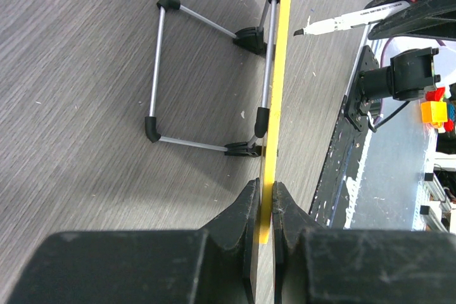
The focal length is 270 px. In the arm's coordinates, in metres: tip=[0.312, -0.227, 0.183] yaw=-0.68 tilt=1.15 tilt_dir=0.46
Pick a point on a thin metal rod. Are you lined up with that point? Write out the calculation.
Thin metal rod: pixel (224, 31)
Going straight down, the gripper lands at: (149, 185)
Offset right in the picture ≈ 0.081 m
Offset up in the picture ≈ 0.191 m
Picture right, in the arm's axes = (cos(yaw), sin(yaw)) = (cos(-0.68), sin(-0.68)) = (0.778, -0.629)
Picture up, in the arm's axes = (-sin(yaw), cos(yaw)) = (0.629, 0.778)
Move = offset right · picture right + offset up · picture up = 0.081 · (0.778, -0.629) + 0.191 · (0.629, 0.778) = (0.183, 0.098) m
Target = tip + move = (0.312, -0.227) + (0.183, 0.098) = (0.495, -0.129) m
Length of the move = √(0.183² + 0.098²) = 0.208 m
Lined up (within 0.02 m)? 0.208 ≥ 0.02, so no
